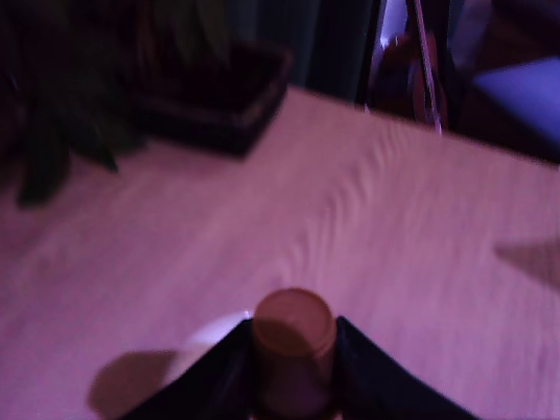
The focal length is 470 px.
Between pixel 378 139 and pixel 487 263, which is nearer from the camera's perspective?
pixel 487 263

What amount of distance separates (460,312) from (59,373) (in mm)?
247

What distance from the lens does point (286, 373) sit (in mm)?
103

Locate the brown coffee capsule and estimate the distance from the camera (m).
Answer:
(295, 355), 0.099 m

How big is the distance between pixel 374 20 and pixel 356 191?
60.8 cm

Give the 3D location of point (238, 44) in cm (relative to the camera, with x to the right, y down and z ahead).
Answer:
(-3.7, -15.0, 43.4)

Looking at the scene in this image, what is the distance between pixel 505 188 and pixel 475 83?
58.2 cm

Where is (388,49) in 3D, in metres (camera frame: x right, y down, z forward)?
(0.234, -0.349, 1.054)

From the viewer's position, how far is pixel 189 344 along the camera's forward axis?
11.14 inches

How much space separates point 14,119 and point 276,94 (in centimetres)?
22.3

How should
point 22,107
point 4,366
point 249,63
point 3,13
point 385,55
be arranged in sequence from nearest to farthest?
point 4,366, point 3,13, point 22,107, point 249,63, point 385,55

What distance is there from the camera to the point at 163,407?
8.4 centimetres

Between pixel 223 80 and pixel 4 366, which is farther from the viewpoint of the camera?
pixel 223 80

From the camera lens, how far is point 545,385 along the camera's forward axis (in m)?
0.28

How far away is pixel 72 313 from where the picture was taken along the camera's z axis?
0.29 m

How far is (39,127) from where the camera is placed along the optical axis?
0.35 metres

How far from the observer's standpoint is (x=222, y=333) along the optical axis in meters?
0.29

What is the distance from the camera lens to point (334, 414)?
0.12m
